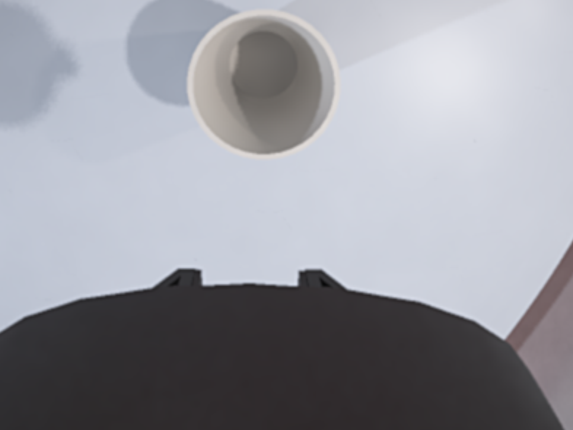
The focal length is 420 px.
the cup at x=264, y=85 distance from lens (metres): 0.292
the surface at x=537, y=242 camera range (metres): 0.378
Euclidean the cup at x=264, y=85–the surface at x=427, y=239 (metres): 0.199
